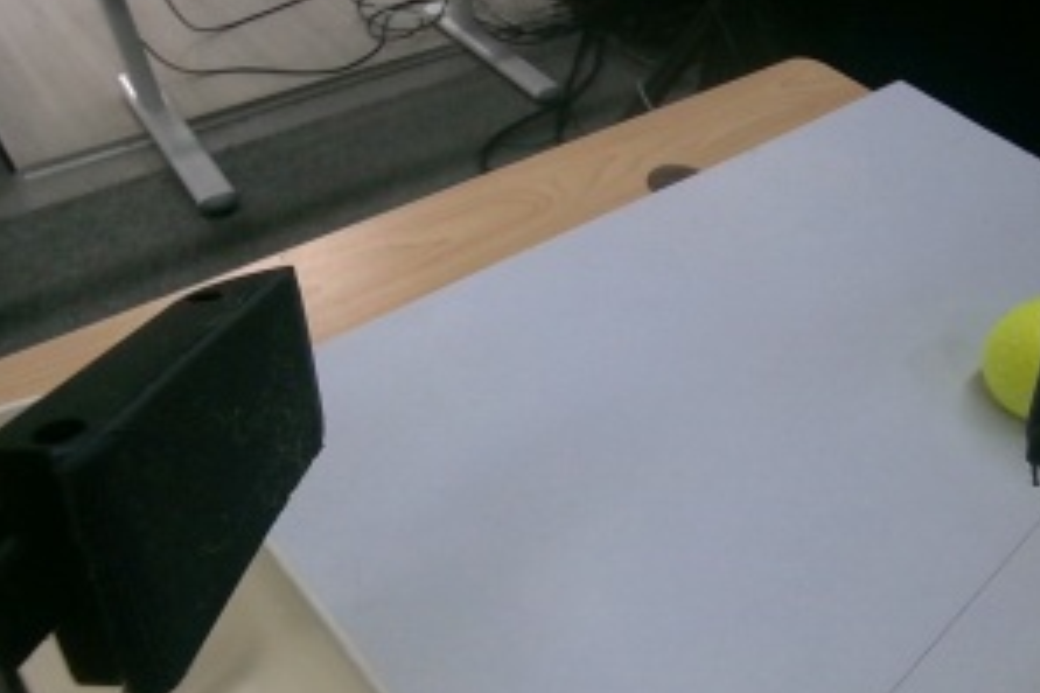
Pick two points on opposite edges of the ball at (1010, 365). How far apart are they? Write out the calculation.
True span: about 5.6 cm
Endpoints: (999, 407), (1027, 302)
Span in the image = sqrt((1027 - 999)^2 + (407 - 302)^2) = 109 px
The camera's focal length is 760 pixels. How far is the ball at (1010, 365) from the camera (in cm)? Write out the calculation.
Depth = focal length * true span / span in the image = 760 * 5.6 / 109 = 39.0 cm
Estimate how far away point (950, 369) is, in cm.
43.5
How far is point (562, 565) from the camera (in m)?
0.324
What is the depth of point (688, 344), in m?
0.422
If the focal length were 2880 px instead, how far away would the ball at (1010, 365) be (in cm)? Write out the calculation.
Depth = focal length * true span / span in the image = 2880 * 5.6 / 109 = 148.0 cm
